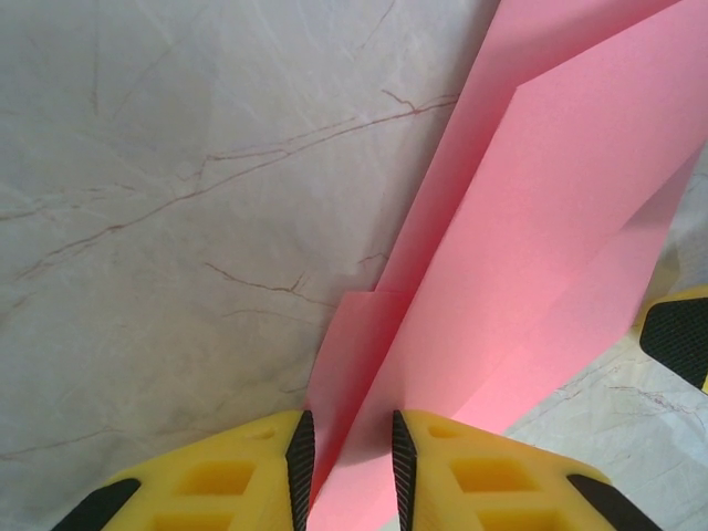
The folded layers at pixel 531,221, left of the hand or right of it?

right

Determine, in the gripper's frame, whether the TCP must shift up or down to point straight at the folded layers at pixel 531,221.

Up.

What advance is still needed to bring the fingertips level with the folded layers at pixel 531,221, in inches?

Roughly 1.0 inches.

